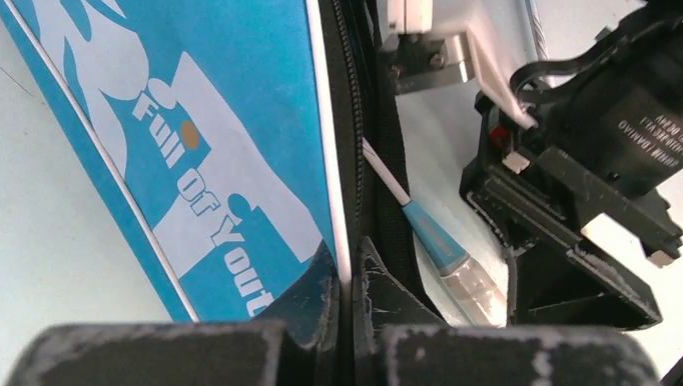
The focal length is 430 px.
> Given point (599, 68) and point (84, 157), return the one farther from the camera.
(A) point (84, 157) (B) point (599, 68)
(A)
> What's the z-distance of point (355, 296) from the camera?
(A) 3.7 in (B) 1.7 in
(A)
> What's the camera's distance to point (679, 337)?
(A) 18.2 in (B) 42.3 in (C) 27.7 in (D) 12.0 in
(D)
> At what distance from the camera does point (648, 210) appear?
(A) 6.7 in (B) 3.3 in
(A)
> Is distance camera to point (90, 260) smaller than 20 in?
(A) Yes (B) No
(A)
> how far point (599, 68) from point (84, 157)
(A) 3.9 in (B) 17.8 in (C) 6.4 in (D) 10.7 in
(D)
